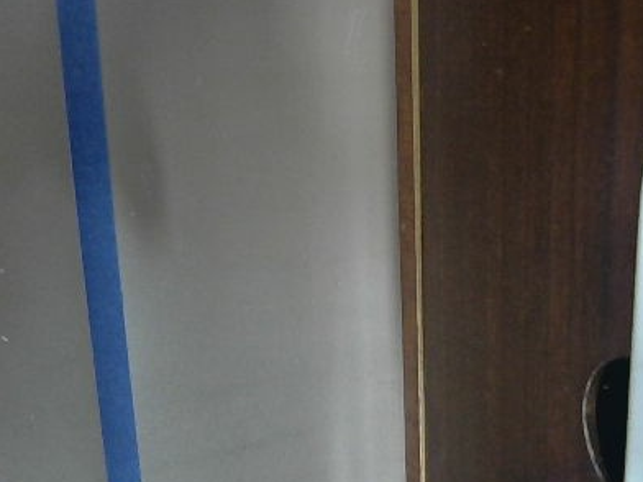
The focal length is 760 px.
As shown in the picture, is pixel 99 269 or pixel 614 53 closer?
pixel 614 53

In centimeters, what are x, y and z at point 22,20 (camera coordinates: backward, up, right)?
(-20.9, 5.9, -8.0)

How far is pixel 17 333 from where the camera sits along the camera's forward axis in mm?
226

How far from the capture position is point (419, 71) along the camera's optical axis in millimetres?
227

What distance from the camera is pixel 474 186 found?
210 mm

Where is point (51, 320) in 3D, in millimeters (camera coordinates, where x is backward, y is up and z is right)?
(-229, -23, -79)

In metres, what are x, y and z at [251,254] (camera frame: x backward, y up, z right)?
(-0.248, -0.005, -0.022)

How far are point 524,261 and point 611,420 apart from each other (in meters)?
0.04

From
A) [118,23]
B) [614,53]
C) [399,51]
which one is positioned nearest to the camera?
[614,53]

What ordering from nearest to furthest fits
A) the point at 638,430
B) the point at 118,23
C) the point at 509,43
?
the point at 638,430 → the point at 509,43 → the point at 118,23

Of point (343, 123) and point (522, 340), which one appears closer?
point (522, 340)

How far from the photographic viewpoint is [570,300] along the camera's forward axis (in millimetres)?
184

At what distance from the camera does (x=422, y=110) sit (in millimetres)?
228

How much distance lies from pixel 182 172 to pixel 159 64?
3.2 cm

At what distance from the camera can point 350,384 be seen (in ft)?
0.90

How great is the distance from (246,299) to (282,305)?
13 millimetres

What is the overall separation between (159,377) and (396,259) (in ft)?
0.29

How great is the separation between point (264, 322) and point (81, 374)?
0.193 ft

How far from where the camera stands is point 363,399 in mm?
276

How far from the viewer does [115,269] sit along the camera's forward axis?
0.762 feet

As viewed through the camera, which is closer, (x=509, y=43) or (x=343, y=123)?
(x=509, y=43)

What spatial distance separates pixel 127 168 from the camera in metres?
0.23
